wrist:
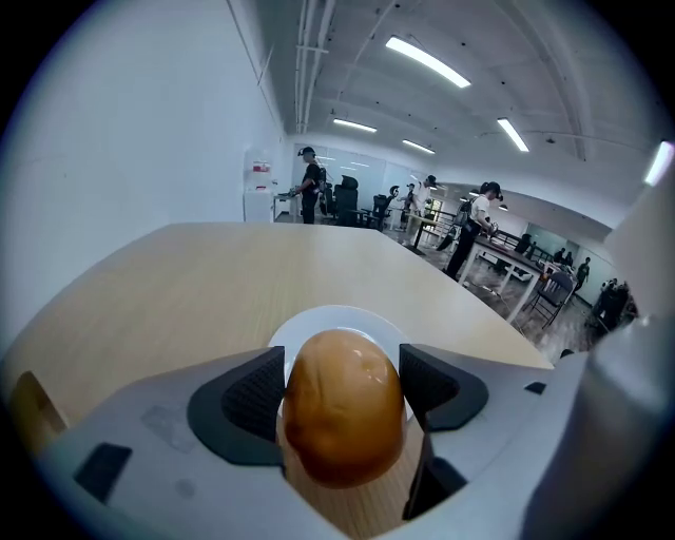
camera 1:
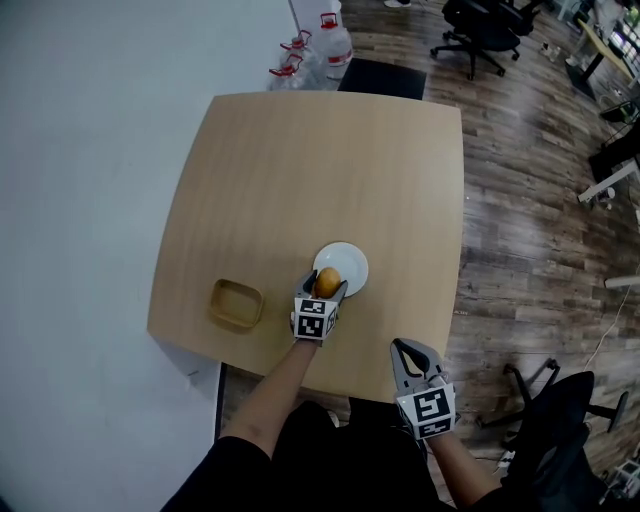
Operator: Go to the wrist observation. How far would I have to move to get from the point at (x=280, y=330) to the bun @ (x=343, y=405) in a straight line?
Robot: 0.114 metres
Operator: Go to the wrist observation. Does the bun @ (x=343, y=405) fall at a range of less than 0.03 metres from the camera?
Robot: no
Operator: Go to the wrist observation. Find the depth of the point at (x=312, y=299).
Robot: 0.225 metres
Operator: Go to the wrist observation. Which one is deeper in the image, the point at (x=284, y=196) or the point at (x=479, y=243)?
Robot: the point at (x=284, y=196)
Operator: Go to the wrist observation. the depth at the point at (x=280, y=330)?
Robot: 0.152 metres
